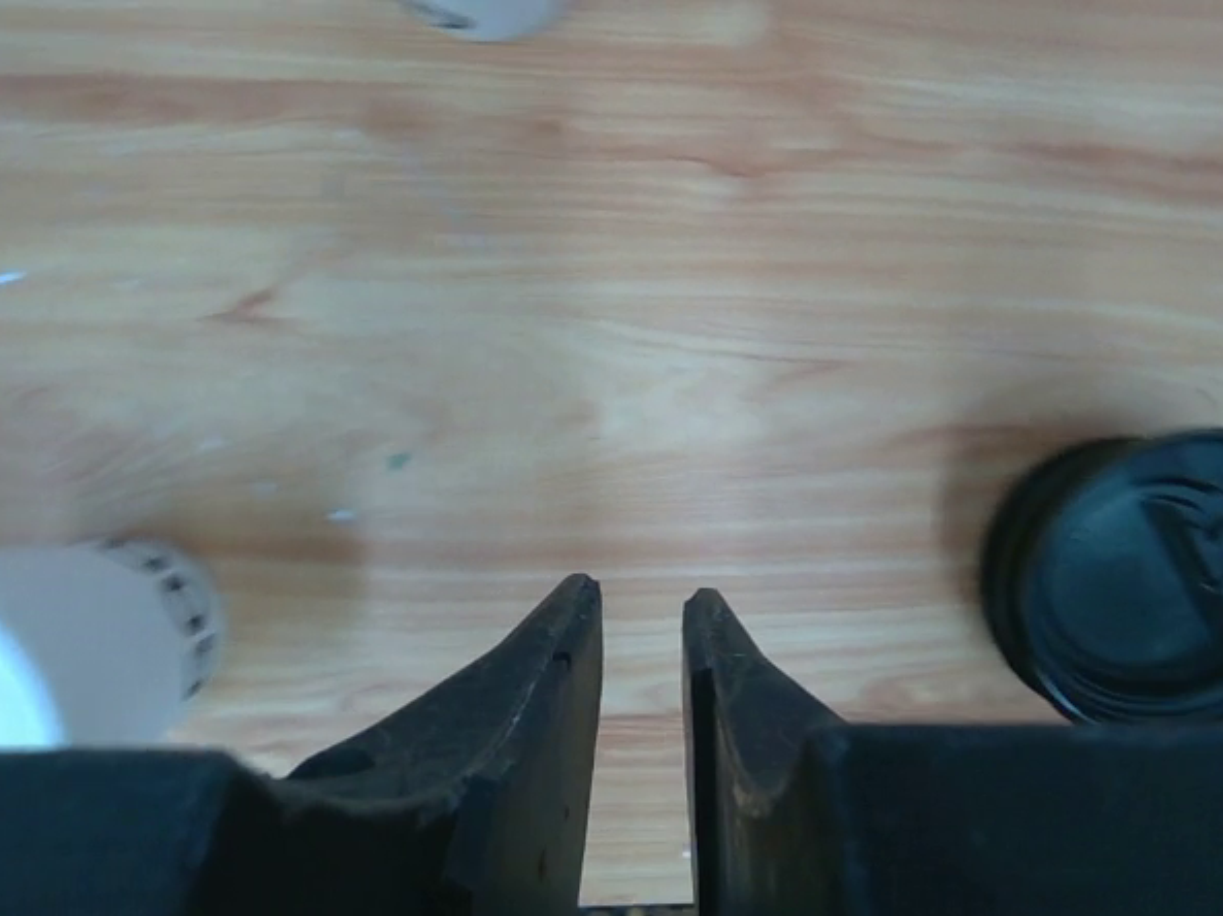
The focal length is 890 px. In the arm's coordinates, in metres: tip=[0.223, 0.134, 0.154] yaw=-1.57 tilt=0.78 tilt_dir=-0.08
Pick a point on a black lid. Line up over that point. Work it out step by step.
Black lid: pixel (1172, 568)
Where the gripper would land: (629, 503)
Offset right in the image ≈ 0.157 m
Offset up in the image ≈ -0.017 m
Image right, in the arm's axes = (cos(yaw), sin(yaw)) = (cos(-1.57), sin(-1.57)) = (0.001, -1.000)
Image up, in the arm's axes = (-sin(yaw), cos(yaw)) = (1.000, 0.001)
Move = offset right · image right + offset up · image up = 0.157 · (0.001, -1.000) + (-0.017) · (1.000, 0.001) = (-0.017, -0.157) m
Goal = tip + move = (0.223, 0.134) + (-0.017, -0.157) = (0.206, -0.023) m
Distance to move = √((-0.017)² + (-0.157)²) = 0.158 m
Lined up before moving (within 0.02 m)? 0.158 ≥ 0.02, so no
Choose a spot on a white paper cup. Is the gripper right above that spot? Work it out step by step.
White paper cup: pixel (17, 648)
Where the gripper would land: (629, 503)
Offset right in the image ≈ -0.125 m
Offset up in the image ≈ -0.016 m
Image right, in the arm's axes = (cos(yaw), sin(yaw)) = (cos(-1.57), sin(-1.57)) = (0.001, -1.000)
Image up, in the arm's axes = (-sin(yaw), cos(yaw)) = (1.000, 0.001)
Move = offset right · image right + offset up · image up = -0.125 · (0.001, -1.000) + (-0.016) · (1.000, 0.001) = (-0.016, 0.125) m
Goal = tip + move = (0.223, 0.134) + (-0.016, 0.125) = (0.207, 0.259) m
Distance to move = √((-0.016)² + 0.125²) = 0.126 m
Lined up (within 0.02 m)? 0.126 ≥ 0.02, so no
